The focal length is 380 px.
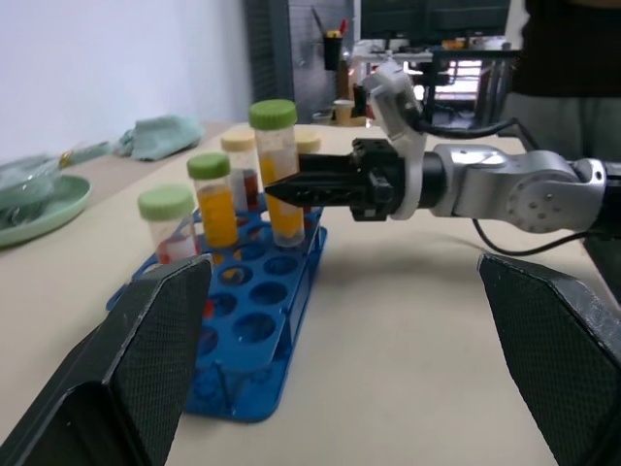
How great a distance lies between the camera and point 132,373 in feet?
0.201

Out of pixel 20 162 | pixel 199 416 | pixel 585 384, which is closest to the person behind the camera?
pixel 585 384

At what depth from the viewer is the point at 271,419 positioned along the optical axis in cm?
23.1

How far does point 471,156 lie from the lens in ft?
0.986

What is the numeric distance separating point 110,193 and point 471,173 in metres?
0.506

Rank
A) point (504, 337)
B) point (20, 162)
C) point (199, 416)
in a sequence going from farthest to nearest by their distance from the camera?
point (20, 162) → point (199, 416) → point (504, 337)

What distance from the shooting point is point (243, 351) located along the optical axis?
22.3cm

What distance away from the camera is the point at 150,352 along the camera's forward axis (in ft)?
0.220

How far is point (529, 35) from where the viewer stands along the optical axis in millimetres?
923

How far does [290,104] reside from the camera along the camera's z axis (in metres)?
0.275

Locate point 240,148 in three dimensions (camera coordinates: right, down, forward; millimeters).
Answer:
(-66, -82, 359)

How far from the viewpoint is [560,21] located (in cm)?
89.1

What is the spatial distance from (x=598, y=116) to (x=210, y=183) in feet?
3.254

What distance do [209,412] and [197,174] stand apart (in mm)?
171

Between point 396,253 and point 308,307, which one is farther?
point 396,253

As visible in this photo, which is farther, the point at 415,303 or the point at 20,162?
the point at 20,162

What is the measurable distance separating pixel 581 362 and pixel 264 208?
345 mm

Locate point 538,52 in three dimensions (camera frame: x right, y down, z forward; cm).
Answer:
(55.1, -44.3, 91.5)

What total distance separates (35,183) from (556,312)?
0.553 m

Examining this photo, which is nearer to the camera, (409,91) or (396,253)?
(409,91)

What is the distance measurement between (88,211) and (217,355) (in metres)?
0.400

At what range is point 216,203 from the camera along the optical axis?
1.027 ft

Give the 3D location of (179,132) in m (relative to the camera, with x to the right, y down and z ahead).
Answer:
(-0.245, -0.194, 0.716)
